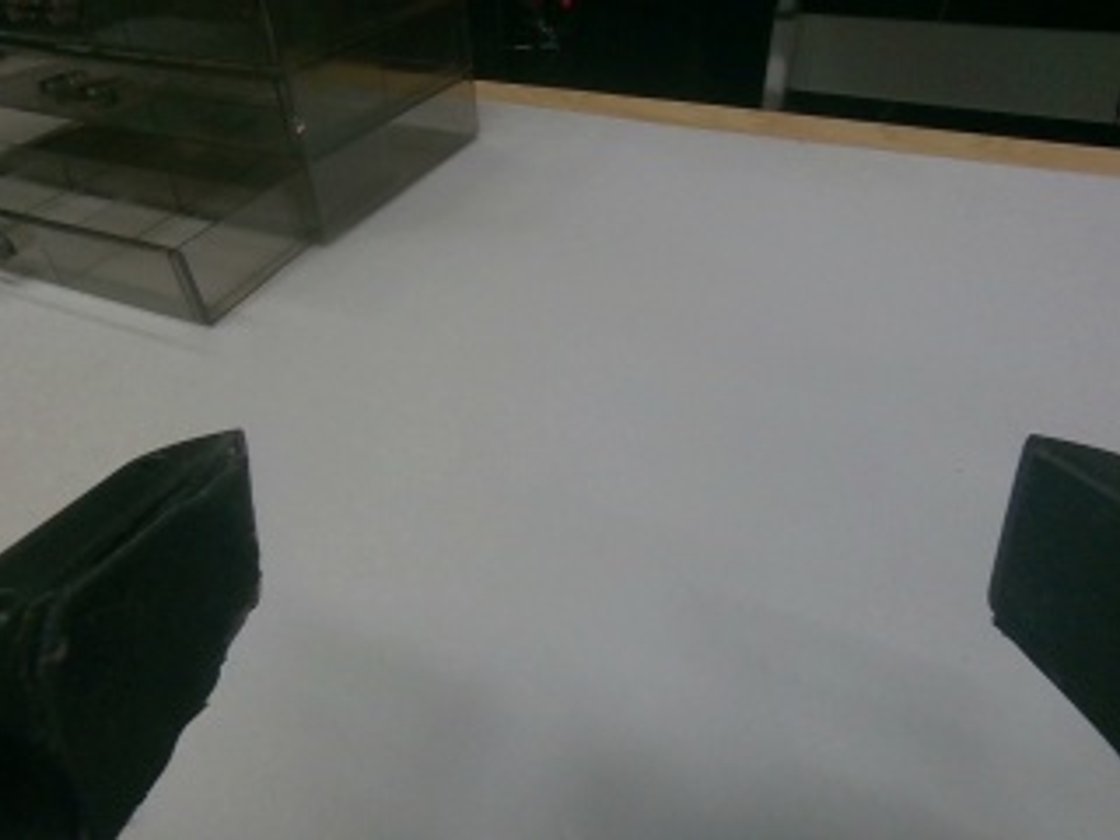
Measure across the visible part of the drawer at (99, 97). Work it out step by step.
Real span ≈ 2.8 cm
Edges: (96, 124), (104, 61)
Span in the image = √((104 - 96)² + (124 - 61)²) = 64 px
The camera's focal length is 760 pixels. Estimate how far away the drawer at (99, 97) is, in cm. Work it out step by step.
Distance from the camera = focal length · real span / span in the image = 760 · 2.8 / 64 = 33.2 cm
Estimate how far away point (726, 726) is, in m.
0.154
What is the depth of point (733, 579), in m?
0.181
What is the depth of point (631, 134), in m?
0.398
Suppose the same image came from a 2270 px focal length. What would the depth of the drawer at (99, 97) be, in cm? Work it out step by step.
Distance from the camera = focal length · real span / span in the image = 2270 · 2.8 / 64 = 99.3 cm
